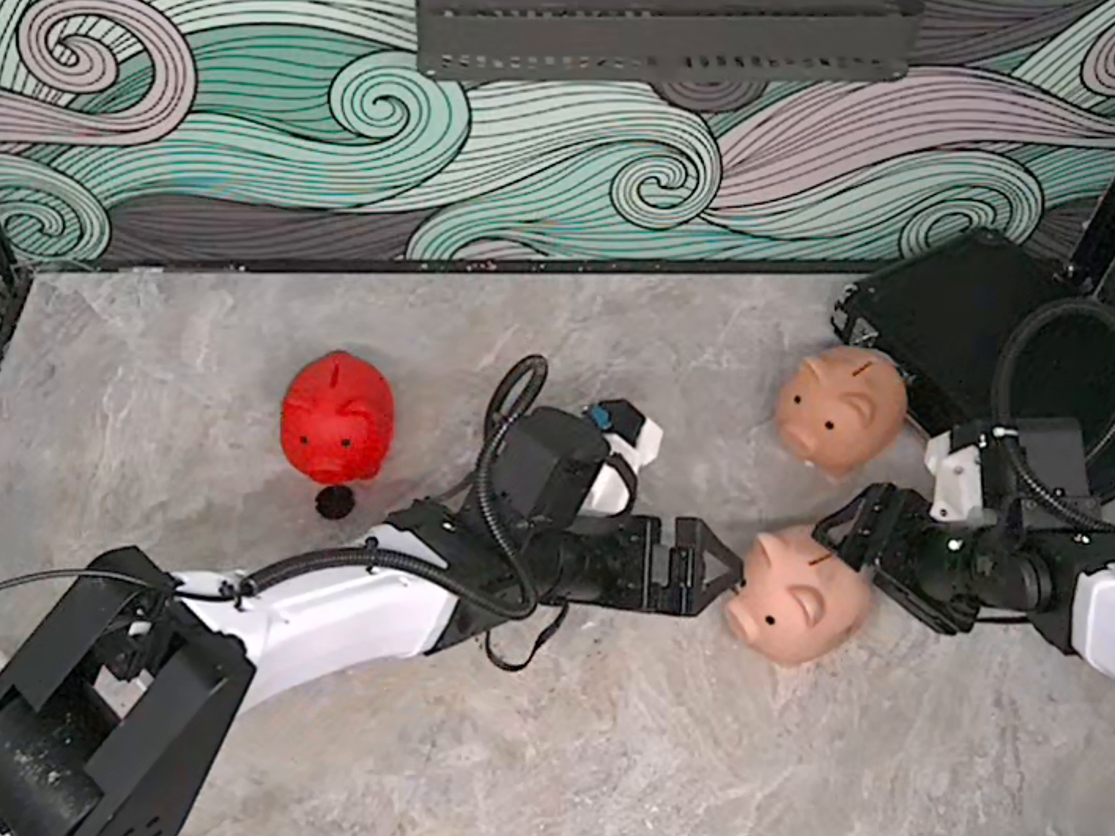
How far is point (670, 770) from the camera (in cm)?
88.7
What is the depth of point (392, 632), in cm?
62.0
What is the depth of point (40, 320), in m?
1.196
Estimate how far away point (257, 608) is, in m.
0.535
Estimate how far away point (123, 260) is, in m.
1.269
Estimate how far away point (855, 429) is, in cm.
99.9
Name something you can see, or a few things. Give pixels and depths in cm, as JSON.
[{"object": "red piggy bank", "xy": [339, 424], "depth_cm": 100.3}]
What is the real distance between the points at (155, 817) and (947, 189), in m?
1.022
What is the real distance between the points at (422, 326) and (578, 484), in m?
0.508
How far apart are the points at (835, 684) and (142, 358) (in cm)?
72.7
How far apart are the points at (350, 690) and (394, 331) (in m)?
0.395
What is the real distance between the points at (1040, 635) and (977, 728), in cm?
28.0
